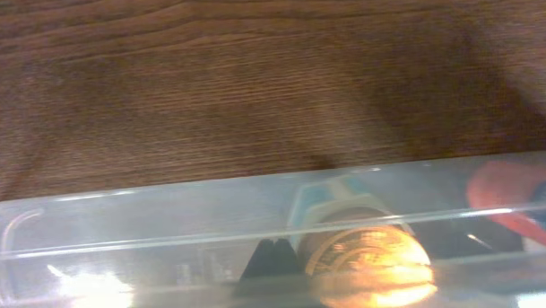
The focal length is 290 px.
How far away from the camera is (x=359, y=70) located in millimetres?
128

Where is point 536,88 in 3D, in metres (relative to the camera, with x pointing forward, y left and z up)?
(0.129, -0.120, 0.030)

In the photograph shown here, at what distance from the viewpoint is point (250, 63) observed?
5.04 inches

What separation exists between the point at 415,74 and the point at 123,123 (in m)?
0.134

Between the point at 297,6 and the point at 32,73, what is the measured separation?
12.0 cm

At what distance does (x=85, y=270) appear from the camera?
146 millimetres

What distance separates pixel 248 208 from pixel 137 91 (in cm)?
7.4

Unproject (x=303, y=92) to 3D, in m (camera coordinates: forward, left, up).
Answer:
(0.130, -0.014, 0.028)

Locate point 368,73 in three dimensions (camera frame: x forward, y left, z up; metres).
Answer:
(0.129, -0.043, 0.036)

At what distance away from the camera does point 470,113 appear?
0.132 meters

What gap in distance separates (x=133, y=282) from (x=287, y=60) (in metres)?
0.132

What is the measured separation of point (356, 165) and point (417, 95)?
0.042 meters

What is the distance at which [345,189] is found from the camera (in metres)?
0.139

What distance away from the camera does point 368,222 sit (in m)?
0.141

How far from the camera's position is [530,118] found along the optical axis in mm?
132

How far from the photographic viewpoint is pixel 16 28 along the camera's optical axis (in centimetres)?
12.6

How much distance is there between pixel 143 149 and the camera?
135 millimetres

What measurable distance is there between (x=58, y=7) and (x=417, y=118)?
0.164 meters
